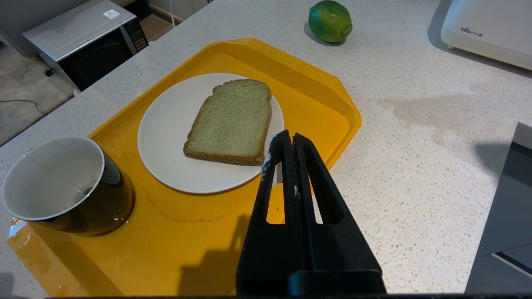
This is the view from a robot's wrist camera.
gripper opening for the pale green bread near (230, 120): 10.1cm.
Distance (the pale green bread near (230, 120), the white plate near (166, 137)): 9.4cm.
camera range to the pale green bread near (230, 120): 36.6cm.
